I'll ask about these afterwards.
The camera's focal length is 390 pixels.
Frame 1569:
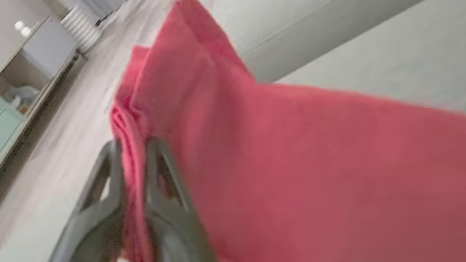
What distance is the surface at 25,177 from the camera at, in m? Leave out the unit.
2.05
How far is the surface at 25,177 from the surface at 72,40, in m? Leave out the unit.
1.43
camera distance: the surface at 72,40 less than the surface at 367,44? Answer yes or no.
No
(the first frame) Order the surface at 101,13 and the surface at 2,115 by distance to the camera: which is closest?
surface at 2,115
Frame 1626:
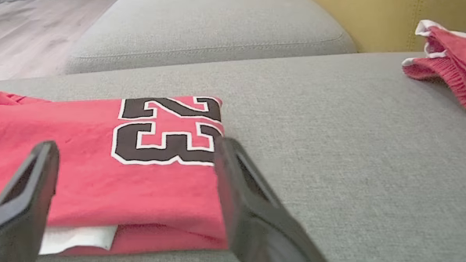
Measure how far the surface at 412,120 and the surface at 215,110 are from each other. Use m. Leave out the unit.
0.17
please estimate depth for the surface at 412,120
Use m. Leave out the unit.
0.35
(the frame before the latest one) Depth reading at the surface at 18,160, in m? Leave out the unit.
2.39
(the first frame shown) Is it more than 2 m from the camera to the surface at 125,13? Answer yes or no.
Yes
